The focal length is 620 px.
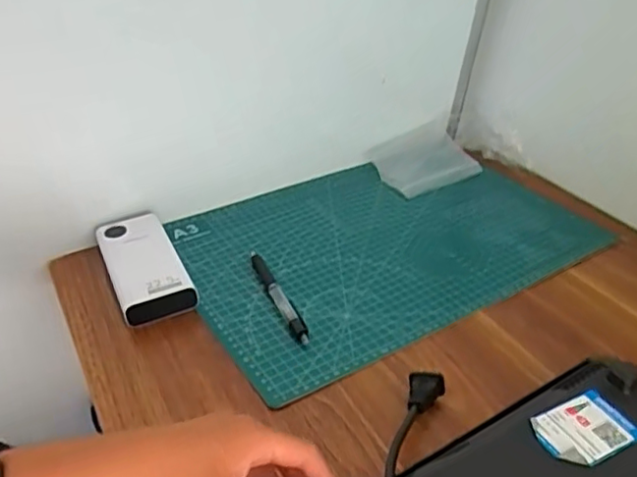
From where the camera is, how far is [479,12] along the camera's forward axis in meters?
0.78

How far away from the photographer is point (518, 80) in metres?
0.81

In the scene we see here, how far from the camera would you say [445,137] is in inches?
34.11

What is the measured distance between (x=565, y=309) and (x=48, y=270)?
0.52 meters

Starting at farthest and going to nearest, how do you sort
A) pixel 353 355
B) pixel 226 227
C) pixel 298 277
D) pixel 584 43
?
pixel 584 43
pixel 226 227
pixel 298 277
pixel 353 355

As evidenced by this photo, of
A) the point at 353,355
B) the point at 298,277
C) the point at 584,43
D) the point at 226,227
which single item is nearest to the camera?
the point at 353,355

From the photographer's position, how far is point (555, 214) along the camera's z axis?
741mm

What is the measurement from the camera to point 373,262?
64.5cm

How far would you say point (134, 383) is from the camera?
0.51 meters

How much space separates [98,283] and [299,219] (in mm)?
232

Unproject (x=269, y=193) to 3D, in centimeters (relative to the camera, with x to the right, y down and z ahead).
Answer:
(-6.1, -5.6, 77.2)

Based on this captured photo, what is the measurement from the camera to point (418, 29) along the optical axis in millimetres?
752

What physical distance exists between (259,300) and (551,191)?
16.49 inches

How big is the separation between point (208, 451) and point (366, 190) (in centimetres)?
49.6

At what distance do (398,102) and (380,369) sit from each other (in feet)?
1.31

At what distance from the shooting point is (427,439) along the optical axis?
474 millimetres

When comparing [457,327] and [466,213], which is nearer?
[457,327]

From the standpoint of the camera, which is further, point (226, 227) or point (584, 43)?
point (584, 43)

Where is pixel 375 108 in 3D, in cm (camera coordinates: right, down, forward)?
(7.2, -16.6, 78.7)

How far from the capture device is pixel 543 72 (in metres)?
0.81

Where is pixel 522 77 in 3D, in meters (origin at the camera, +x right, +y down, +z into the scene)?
(0.267, -0.212, 0.810)

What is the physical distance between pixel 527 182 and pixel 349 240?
0.28 metres

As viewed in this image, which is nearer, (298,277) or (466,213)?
(298,277)
